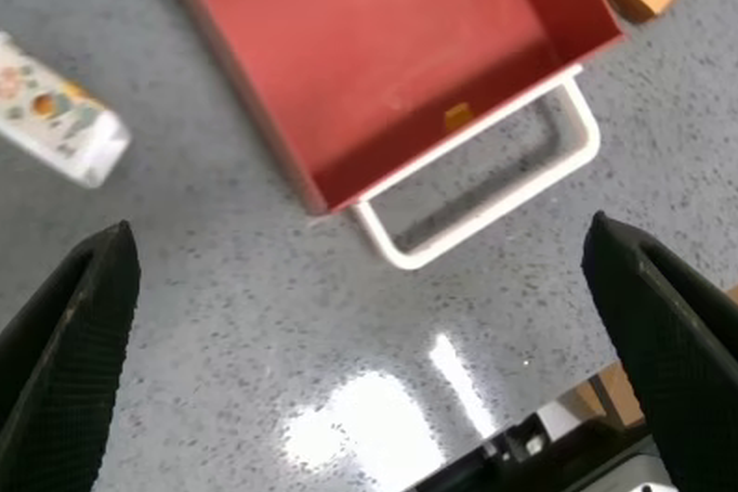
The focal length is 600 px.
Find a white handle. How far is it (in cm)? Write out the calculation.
Pixel: (543, 177)
Endpoints: (374, 241), (588, 106)
Span in pixels = sqrt((588 - 374)^2 + (241 - 106)^2) = 253 px
Actual span ≈ 15.1 cm
Distance = focal length * actual span / span in pixels = 600 * 15.1 / 253 = 35.8 cm
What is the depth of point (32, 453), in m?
0.078
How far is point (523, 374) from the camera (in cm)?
38.0
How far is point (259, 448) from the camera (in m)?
0.357
